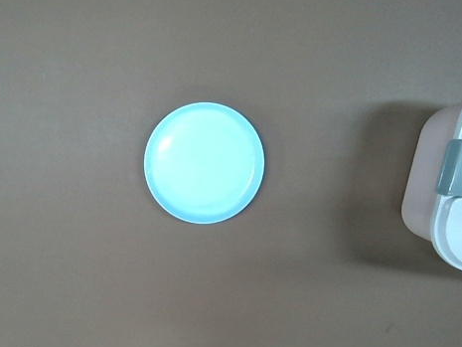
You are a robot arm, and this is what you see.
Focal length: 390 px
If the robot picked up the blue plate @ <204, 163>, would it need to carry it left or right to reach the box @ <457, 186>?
Right.
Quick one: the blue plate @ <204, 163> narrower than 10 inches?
Yes.
